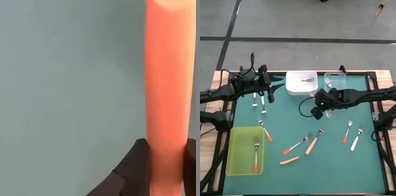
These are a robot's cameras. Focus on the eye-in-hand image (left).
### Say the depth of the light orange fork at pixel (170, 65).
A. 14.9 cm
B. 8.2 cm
B. 8.2 cm

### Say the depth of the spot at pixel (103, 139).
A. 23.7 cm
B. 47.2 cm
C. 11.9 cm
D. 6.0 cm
A. 23.7 cm

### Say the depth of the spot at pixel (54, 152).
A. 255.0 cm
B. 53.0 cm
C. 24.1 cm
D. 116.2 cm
C. 24.1 cm

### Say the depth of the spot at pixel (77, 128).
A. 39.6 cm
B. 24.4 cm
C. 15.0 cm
B. 24.4 cm

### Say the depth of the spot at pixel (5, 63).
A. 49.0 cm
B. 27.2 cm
B. 27.2 cm

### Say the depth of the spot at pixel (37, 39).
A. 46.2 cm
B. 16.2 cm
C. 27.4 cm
C. 27.4 cm

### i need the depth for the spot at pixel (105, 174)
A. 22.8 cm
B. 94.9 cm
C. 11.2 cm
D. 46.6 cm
A. 22.8 cm

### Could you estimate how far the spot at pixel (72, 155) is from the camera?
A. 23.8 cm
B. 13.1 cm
A. 23.8 cm

